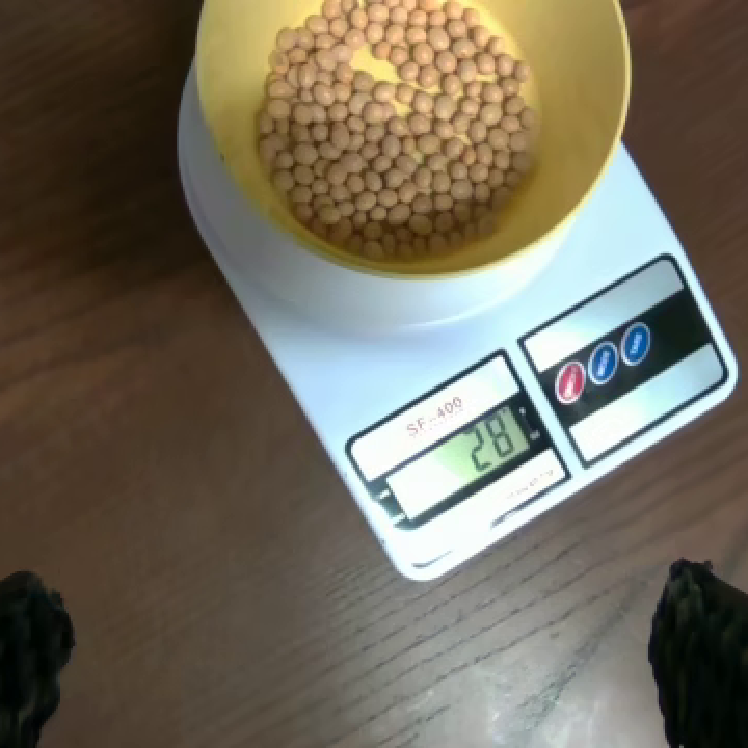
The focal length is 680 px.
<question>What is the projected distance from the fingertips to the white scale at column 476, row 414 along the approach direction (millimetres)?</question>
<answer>143 mm.</answer>
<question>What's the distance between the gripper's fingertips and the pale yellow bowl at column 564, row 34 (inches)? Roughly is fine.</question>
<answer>7 in.</answer>
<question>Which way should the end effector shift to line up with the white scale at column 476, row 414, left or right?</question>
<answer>Right.</answer>
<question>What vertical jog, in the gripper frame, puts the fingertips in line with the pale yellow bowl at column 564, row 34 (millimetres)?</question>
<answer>Up by 76 mm.</answer>
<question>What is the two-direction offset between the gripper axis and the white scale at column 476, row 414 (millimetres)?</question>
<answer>Right by 41 mm, down by 48 mm.</answer>
